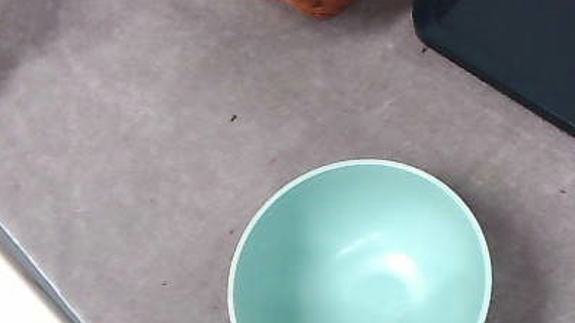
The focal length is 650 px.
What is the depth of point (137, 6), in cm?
46.4
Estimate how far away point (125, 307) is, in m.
0.383
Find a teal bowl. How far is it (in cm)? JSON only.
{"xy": [358, 277], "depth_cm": 34.3}
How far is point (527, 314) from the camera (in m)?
0.320
